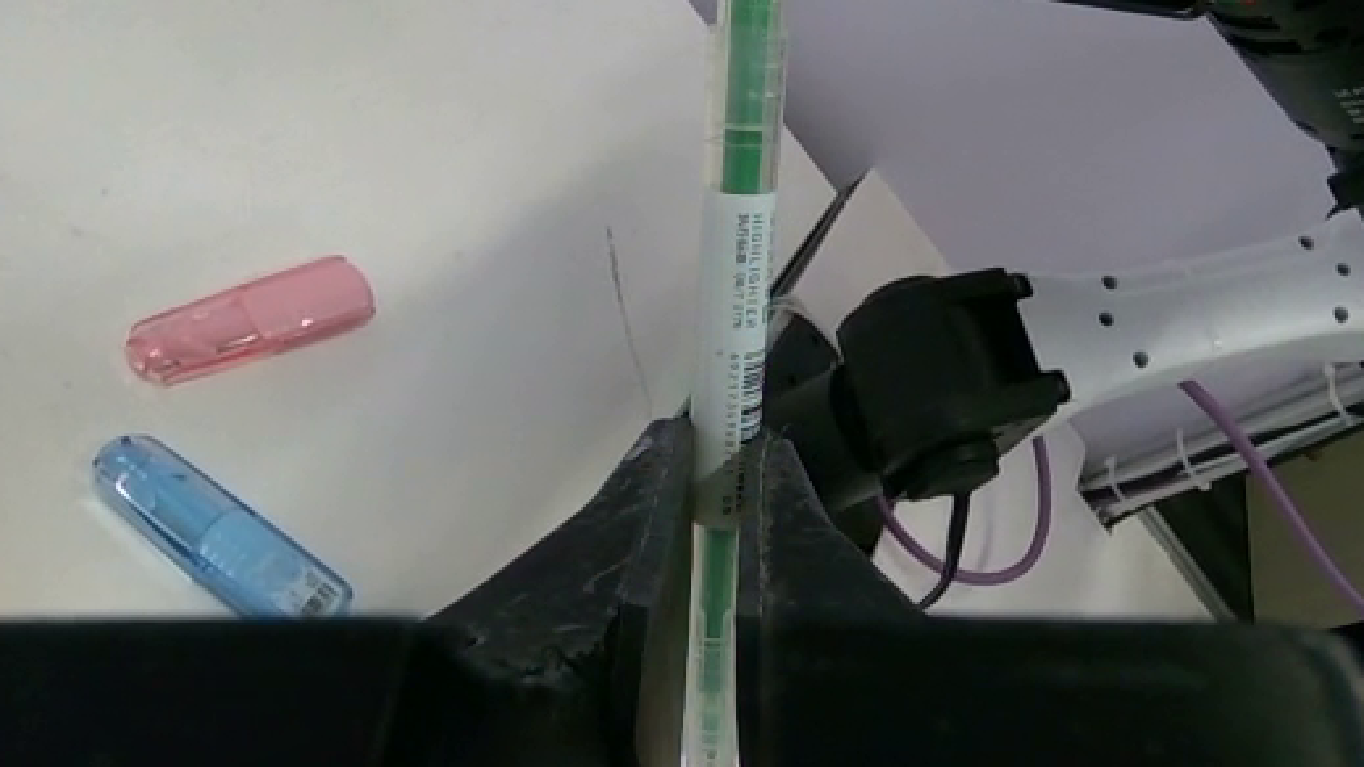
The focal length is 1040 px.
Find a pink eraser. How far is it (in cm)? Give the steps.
Position in the image: (308, 303)
Edge pixels: (130, 360), (366, 285)
Apparent size = sqrt((366 - 130)**2 + (360 - 285)**2) = 248 px
Actual size ~ 8.2 cm
Depth = focal length * actual size / apparent size = 1040 * 8.2 / 248 = 34.4 cm
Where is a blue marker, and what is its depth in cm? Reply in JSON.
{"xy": [245, 560], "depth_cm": 30.2}
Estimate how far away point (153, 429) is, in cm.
31.1
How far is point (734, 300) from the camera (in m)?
0.130
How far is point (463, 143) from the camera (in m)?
0.459
